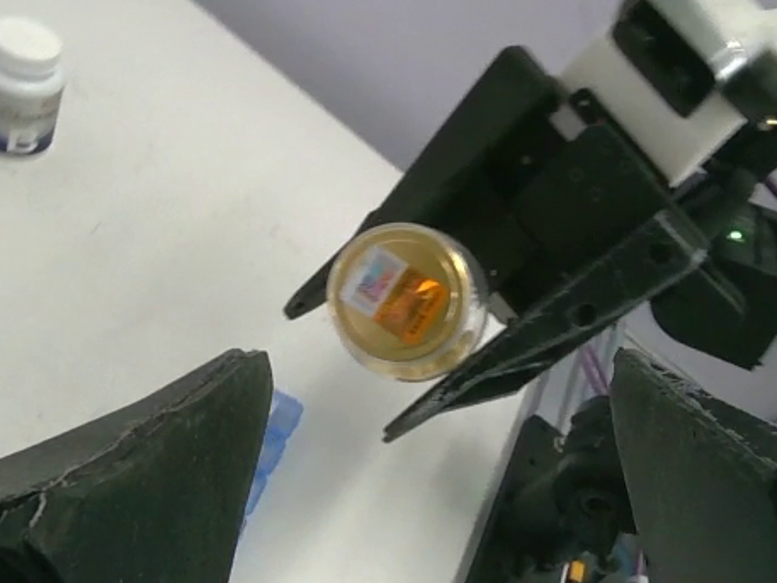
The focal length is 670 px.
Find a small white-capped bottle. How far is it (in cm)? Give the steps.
Pixel: (17, 84)
Edges: (11, 152), (23, 20)
Span in the image = √((23 - 11)² + (152 - 20)²) = 133 px
Physical span ≈ 8.7 cm
Depth = focal length × physical span / span in the image = 670 × 8.7 / 133 = 43.8 cm
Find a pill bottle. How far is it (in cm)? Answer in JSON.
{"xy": [407, 293], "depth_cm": 18.5}
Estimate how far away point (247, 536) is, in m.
0.400
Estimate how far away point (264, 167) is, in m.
0.585
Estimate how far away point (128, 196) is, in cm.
49.1
